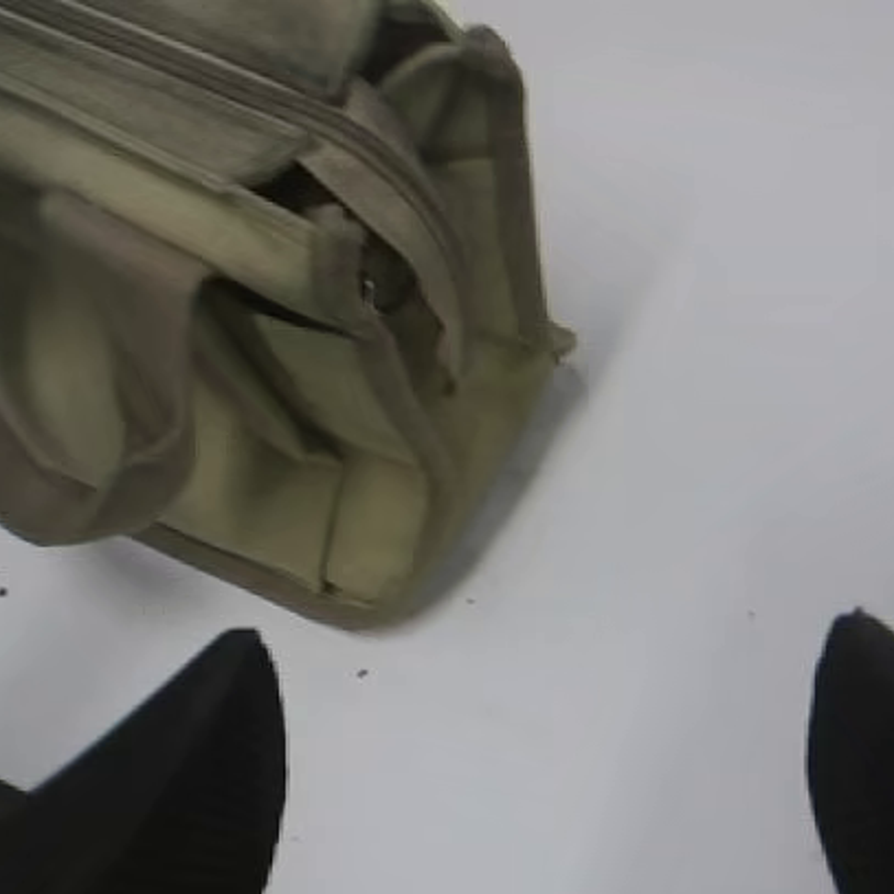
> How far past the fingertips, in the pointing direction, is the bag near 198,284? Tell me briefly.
165 millimetres along the approach axis.
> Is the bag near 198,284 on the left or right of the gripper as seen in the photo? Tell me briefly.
Easy: left.
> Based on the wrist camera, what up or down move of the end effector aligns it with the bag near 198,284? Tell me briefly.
9 millimetres up.
